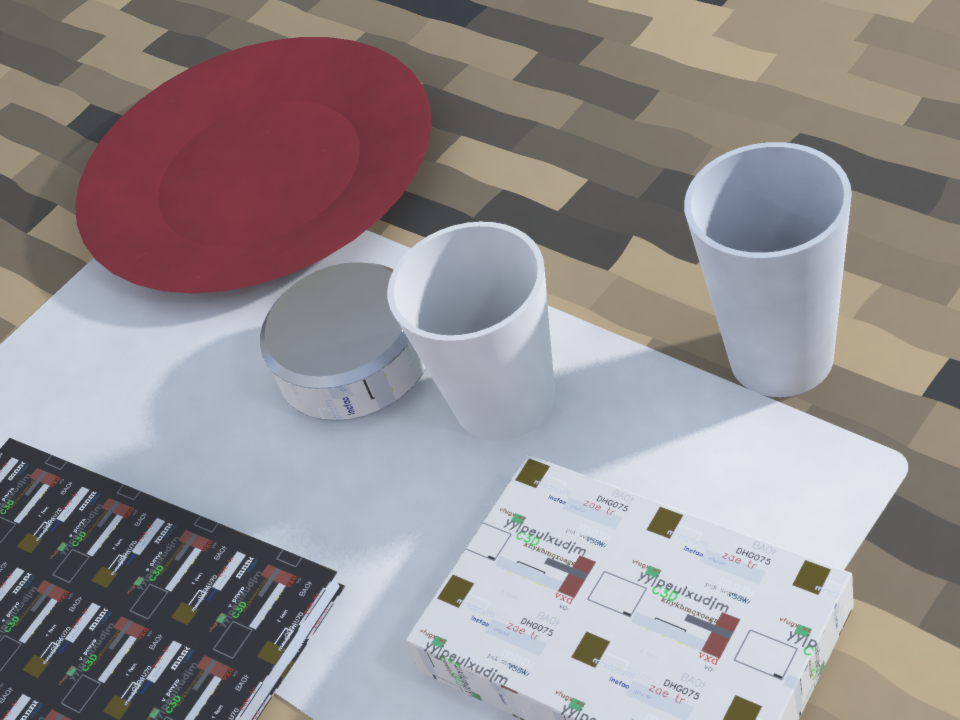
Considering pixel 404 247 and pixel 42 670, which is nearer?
pixel 42 670

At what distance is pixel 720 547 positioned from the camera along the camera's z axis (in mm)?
601

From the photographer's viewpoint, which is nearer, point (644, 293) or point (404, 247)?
point (644, 293)

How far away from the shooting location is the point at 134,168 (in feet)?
2.908

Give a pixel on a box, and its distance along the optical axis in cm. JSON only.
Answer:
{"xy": [627, 610], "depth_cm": 59.2}

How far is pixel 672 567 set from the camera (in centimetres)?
60.0

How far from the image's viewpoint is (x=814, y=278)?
61.2cm

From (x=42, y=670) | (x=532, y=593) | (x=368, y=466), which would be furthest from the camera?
(x=368, y=466)

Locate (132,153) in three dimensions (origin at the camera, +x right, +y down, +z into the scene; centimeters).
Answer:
(-21.7, -12.9, 89.4)

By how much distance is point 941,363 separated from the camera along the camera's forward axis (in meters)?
0.673

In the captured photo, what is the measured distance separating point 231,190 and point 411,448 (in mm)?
241

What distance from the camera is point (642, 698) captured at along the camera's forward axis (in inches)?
22.24

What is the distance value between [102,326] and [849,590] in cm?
44.7

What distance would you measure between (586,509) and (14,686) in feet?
0.897

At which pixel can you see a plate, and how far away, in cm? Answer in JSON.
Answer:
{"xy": [253, 165], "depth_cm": 87.3}

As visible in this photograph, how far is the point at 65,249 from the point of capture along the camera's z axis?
2.848ft

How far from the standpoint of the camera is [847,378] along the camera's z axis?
0.679m

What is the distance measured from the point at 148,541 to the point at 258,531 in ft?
0.173

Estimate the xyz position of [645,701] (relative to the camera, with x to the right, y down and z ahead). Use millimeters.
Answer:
(65, 135, 564)
